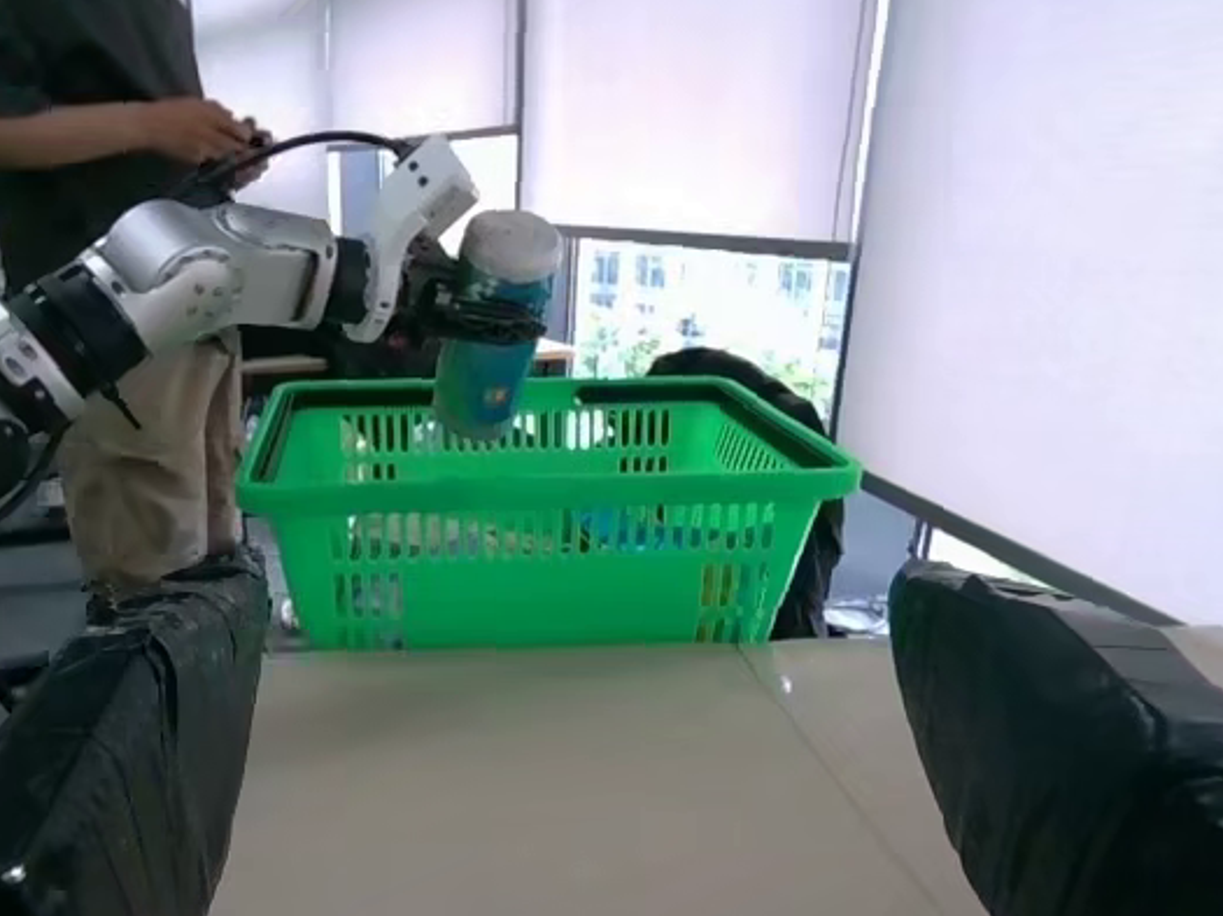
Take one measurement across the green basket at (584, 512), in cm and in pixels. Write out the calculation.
Physical size ≈ 35.4 cm
Edge pixels: (264, 517), (816, 509)
Size in pixels = √((816 − 264)² + (517 − 509)²) = 552 px
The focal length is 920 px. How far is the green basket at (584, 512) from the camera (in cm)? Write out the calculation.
Depth = focal length × physical size / size in pixels = 920 × 35.4 / 552 = 59.0 cm
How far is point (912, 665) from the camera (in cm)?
9.5
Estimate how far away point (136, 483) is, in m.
1.012
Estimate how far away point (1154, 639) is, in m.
0.072
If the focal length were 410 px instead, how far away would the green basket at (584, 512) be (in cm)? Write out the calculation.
Depth = focal length × physical size / size in pixels = 410 × 35.4 / 552 = 26.3 cm
